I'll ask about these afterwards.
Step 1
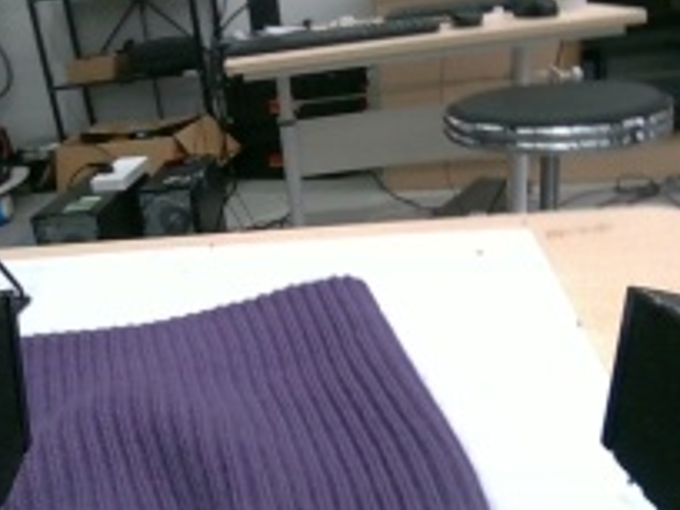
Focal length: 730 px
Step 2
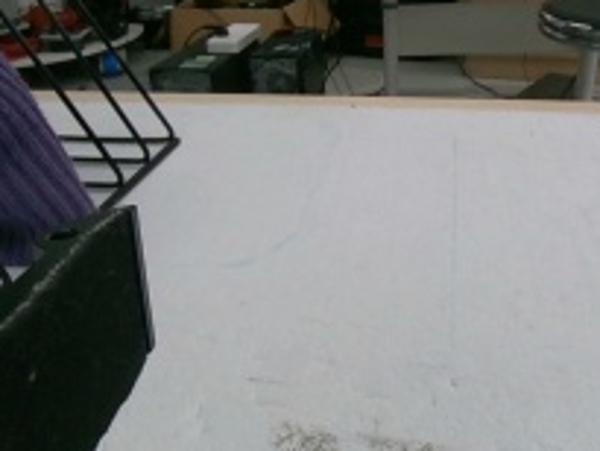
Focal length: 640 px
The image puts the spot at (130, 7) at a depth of 3.330 metres.
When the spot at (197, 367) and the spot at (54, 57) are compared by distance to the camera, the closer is the spot at (197, 367).
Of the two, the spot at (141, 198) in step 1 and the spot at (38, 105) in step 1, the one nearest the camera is the spot at (141, 198) in step 1.
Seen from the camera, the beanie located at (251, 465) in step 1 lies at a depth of 0.208 metres.
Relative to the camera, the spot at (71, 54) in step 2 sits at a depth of 2.768 metres.
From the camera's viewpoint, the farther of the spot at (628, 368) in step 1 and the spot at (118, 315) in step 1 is the spot at (118, 315) in step 1.
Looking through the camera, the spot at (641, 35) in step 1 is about 2.436 metres away.
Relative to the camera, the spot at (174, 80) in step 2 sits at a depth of 1.629 metres.
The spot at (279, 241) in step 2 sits 0.290 metres from the camera.
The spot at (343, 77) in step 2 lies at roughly 2.688 metres from the camera.
